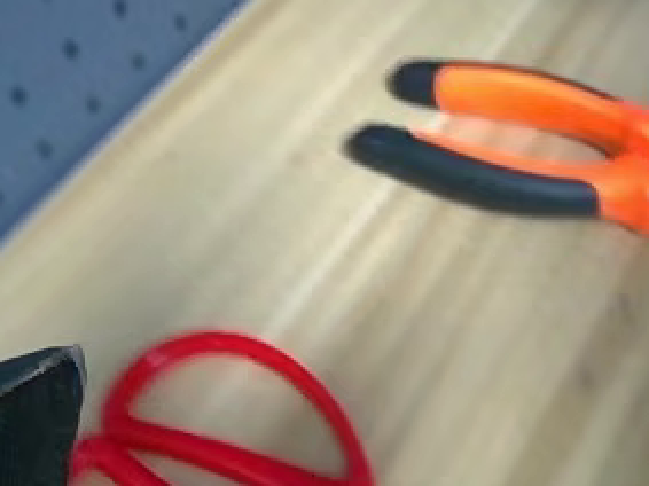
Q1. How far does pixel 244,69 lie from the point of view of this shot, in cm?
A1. 33.8 cm

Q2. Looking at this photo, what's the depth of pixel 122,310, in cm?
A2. 28.0 cm

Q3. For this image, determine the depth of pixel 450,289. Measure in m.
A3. 0.277 m

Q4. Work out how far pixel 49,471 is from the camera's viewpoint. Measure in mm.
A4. 92 mm

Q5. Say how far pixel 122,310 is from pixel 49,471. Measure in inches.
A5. 7.5 in

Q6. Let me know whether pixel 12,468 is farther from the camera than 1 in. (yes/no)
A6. yes

